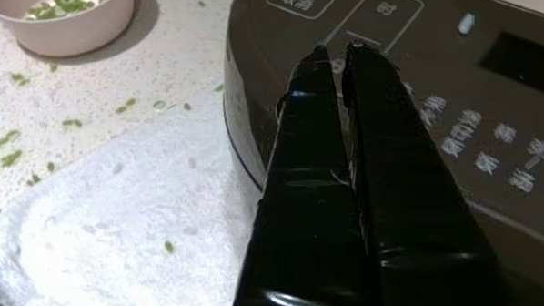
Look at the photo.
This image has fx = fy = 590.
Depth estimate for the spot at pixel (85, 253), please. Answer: ~35.6 cm
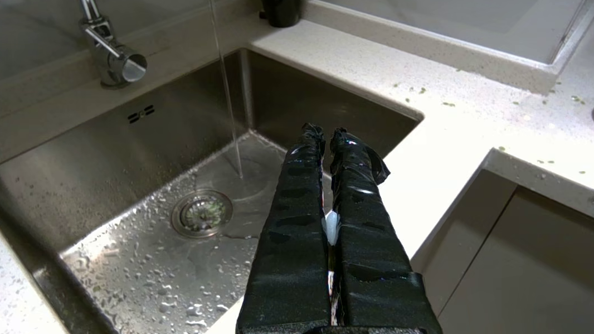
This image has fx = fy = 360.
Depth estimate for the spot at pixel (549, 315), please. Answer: ~60.4 cm
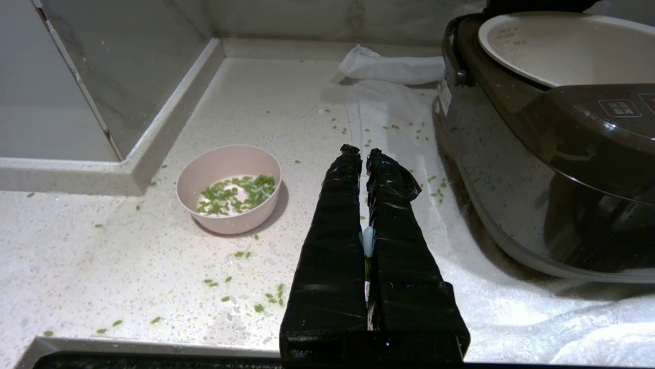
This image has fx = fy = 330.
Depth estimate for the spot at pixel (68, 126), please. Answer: ~36.7 cm
